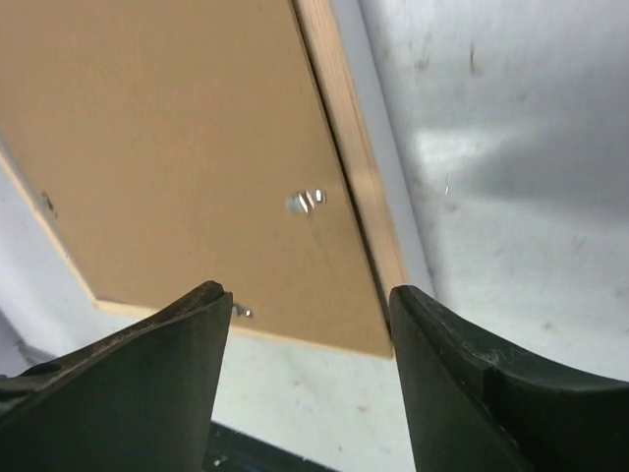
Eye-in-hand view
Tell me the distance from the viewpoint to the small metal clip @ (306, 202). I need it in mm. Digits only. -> 199
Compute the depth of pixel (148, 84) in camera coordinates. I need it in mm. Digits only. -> 216
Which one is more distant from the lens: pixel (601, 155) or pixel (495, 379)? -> pixel (601, 155)
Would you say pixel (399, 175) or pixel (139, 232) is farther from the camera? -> pixel (139, 232)
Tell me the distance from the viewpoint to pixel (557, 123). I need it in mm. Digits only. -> 146
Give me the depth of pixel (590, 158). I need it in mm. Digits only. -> 146
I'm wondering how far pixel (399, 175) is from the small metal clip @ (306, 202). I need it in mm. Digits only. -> 44
